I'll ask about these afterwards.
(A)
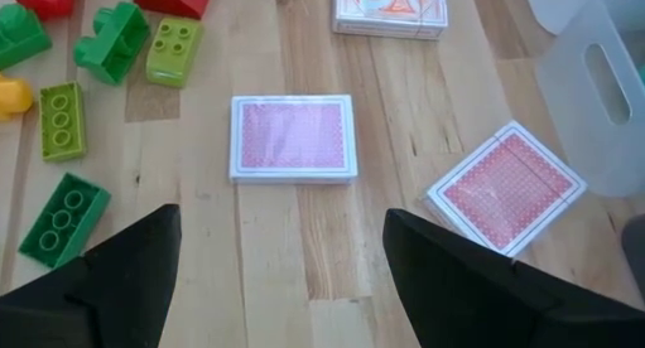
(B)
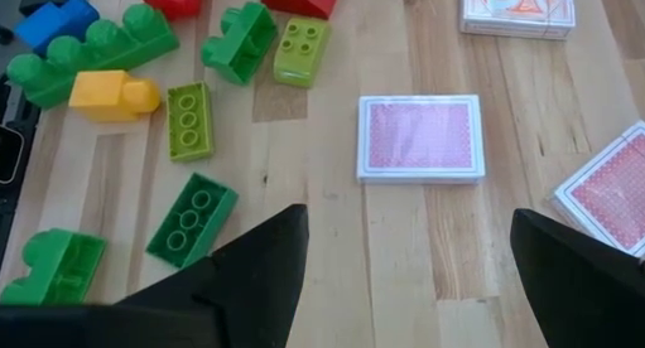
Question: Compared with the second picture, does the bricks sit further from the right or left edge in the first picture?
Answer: right

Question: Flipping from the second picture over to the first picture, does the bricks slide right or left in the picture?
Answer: left

